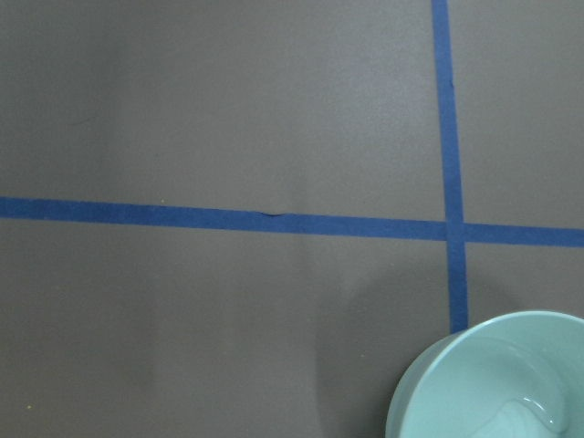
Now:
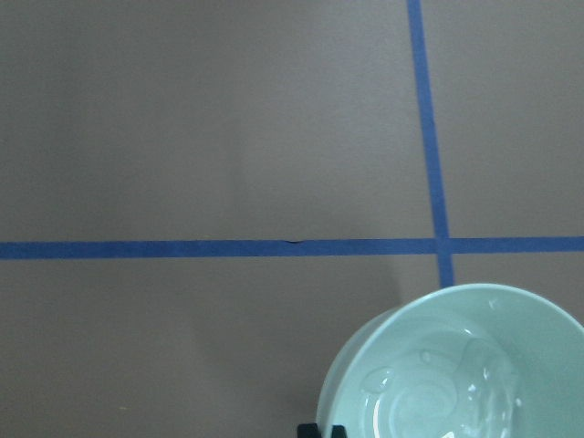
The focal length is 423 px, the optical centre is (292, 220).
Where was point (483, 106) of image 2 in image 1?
[510, 68]
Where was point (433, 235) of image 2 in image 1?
[444, 219]
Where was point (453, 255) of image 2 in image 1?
[467, 244]
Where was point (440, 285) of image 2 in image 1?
[448, 277]
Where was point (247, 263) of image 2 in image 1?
[211, 236]
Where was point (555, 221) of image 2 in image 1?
out of view
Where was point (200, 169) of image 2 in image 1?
[161, 119]
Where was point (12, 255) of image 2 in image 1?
out of view
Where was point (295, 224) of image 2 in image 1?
[273, 193]
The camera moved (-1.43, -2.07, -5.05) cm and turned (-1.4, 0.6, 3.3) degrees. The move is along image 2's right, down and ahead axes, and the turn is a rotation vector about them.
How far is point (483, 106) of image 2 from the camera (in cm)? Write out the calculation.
In image 1: (510, 68)
Lens distortion: small
Corrected for the turn = (510, 68) rotated by (1.4, -0.6, -3.3) degrees = (497, 45)
Shift in y = 45 - 106 = -61 px
Pixels from centre = 45 - 220 = -175 px
Depth = (focal length · move down - pixels from centre · move ahead) / shift = (423 · (-2.07) - (-175) · (-5.05)) / (-61) = (-875.61 - 883.75) / (-61) = -1759.36 / (-61) = 28.8 cm
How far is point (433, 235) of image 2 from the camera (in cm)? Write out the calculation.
In image 1: (444, 219)
Lens distortion: small
Corrected for the turn = (444, 219) rotated by (1.4, -0.6, -3.3) degrees = (439, 200)
Shift in y = 200 - 235 = -35 px
Pixels from centre = 200 - 220 = -20 px
Depth = (focal length · move down - pixels from centre · move ahead) / shift = (423 · (-2.07) - (-20) · (-5.05)) / (-35) = (-875.61 - 101) / (-35) = -976.61 / (-35) = 27.9 cm
